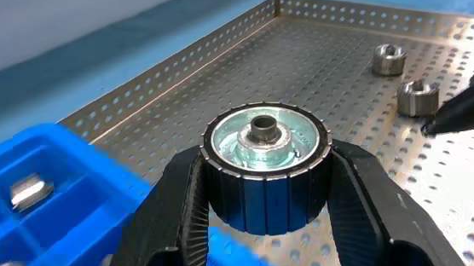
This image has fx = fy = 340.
the metal roller at (266, 150) width, estimated:
3.1 centimeters
lens-to-metal roller at (266, 150) distance:
8.4 centimeters
